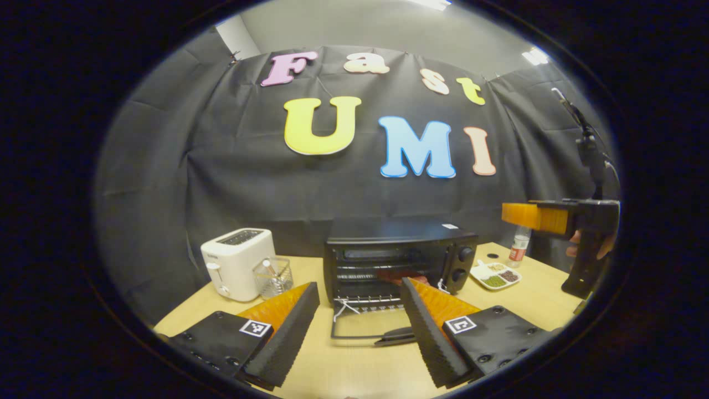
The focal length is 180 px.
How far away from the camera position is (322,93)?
0.693 m

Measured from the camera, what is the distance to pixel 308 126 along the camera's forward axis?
68.2cm

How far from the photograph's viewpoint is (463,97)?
0.763m

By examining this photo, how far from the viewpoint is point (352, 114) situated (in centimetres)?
70.1

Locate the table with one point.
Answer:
(365, 371)

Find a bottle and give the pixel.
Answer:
[518,249]

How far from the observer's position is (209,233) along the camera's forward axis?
2.054 ft

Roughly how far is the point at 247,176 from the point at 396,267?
27.53 inches

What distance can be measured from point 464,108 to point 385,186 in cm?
77.1

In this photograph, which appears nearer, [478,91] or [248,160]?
[248,160]

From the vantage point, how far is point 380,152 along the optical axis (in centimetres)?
71.5

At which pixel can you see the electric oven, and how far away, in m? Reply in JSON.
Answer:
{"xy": [399, 260], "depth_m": 0.554}

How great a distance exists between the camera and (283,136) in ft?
2.177

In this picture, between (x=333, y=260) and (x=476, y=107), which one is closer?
(x=333, y=260)

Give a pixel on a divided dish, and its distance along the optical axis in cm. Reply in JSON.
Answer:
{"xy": [494, 275], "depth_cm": 39.6}

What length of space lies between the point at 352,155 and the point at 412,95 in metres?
0.528

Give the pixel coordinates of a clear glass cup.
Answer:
[273,277]

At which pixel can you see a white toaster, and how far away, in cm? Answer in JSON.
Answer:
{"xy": [238, 263], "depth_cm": 32.5}

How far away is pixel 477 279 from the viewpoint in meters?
0.422

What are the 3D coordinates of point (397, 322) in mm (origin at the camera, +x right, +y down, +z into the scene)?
(96, 301, 303)

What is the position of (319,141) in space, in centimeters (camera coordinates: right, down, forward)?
(-14.8, -29.5, 68.9)

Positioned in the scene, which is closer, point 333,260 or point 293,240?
point 333,260

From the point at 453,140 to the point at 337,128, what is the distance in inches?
22.88
